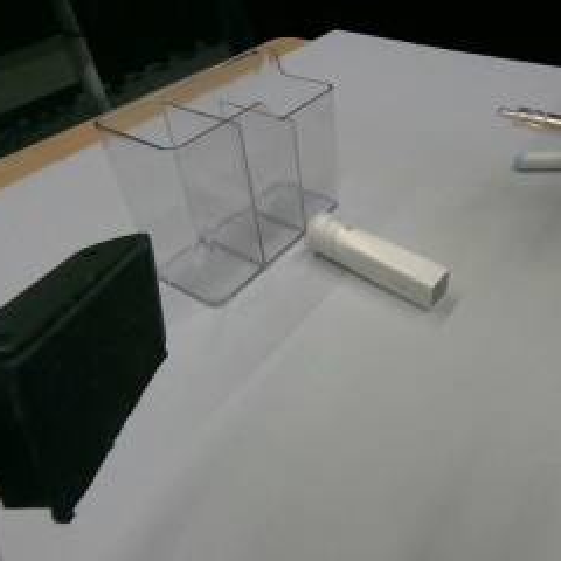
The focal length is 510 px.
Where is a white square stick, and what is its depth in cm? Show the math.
Pixel: (377, 260)
Edge pixels: (308, 225), (442, 292)
Size in pixels = √((442 − 308)² + (292 − 225)²) = 150 px
Physical size ≈ 9.2 cm
Depth = focal length × physical size / size in pixels = 510 × 9.2 / 150 = 31.3 cm
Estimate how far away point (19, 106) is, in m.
1.665
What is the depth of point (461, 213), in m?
0.352
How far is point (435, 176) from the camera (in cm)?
39.0
